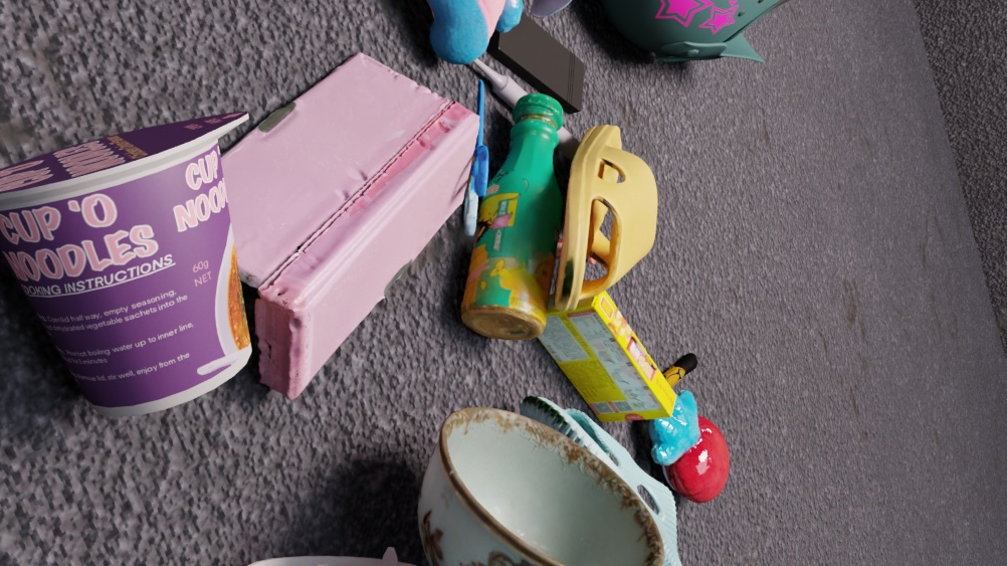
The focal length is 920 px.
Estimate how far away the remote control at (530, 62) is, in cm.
87.6
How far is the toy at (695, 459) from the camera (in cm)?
92.8
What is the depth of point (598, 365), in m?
0.804
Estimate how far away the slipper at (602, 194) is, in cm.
79.6
